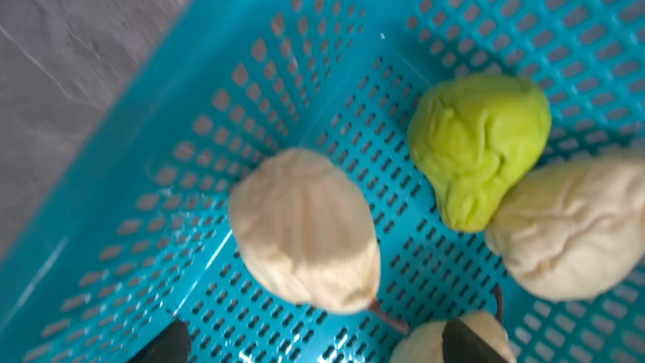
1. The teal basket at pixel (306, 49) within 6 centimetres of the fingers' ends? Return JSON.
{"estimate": false}
